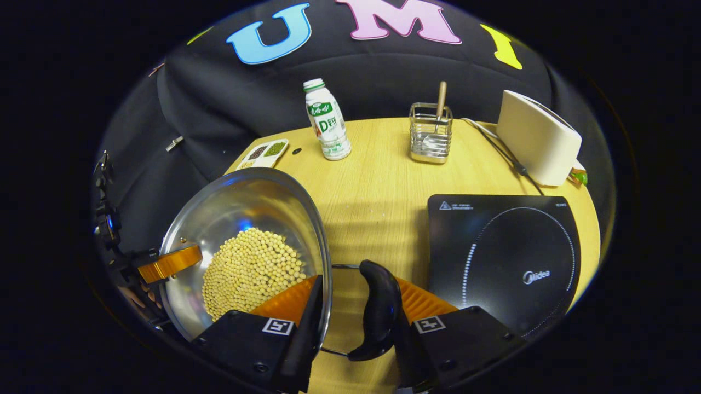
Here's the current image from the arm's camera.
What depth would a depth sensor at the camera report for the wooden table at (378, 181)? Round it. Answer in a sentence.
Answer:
The wooden table at (378, 181) sits 12 inches from the camera.
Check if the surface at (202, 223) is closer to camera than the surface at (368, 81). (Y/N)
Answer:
Y
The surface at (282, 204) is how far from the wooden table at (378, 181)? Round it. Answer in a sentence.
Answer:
Going straight from the wooden table at (378, 181) to the surface at (282, 204) covers 7 inches.
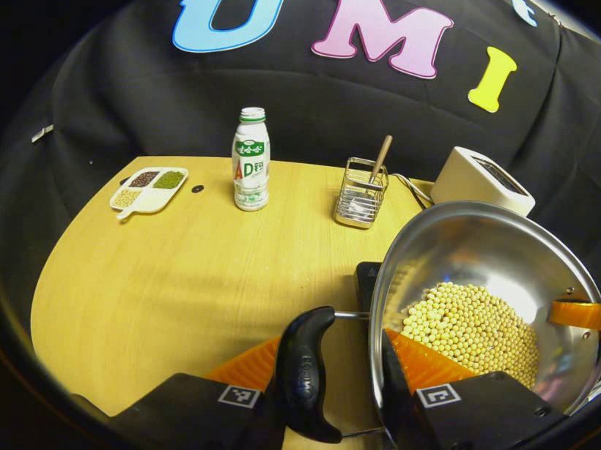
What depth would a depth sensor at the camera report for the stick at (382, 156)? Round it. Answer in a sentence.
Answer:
The stick at (382, 156) sits 16 inches from the camera.
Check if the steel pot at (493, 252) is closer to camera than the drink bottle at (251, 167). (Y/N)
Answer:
Y
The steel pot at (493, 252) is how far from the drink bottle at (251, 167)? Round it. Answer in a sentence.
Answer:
Going straight from the drink bottle at (251, 167) to the steel pot at (493, 252) covers 14 inches.
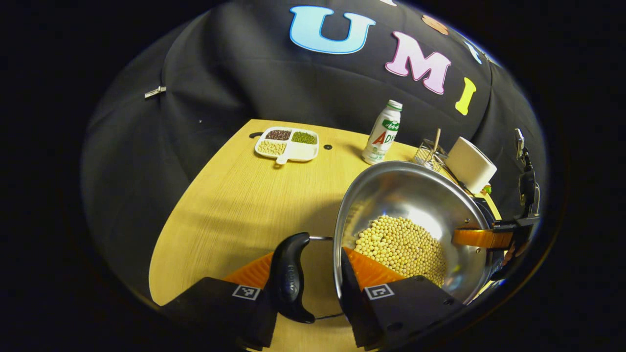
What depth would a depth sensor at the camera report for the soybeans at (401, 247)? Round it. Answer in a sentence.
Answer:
The soybeans at (401, 247) sits 7 inches from the camera.
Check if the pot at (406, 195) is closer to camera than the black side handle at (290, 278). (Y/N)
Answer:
N
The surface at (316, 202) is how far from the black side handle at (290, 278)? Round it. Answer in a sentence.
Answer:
Going straight from the black side handle at (290, 278) to the surface at (316, 202) covers 8 inches.
